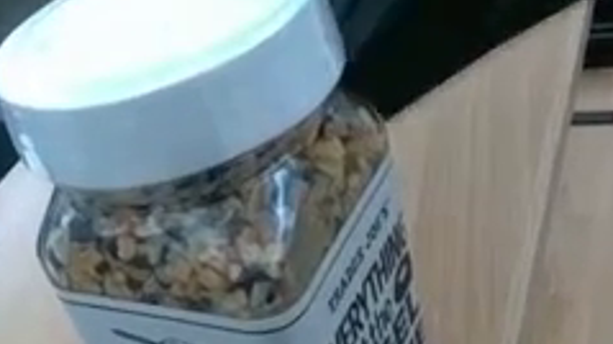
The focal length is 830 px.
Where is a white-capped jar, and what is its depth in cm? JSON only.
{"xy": [221, 242], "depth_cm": 11.0}
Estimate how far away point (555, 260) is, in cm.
40.9
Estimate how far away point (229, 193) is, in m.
0.109
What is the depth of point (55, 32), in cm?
11.1
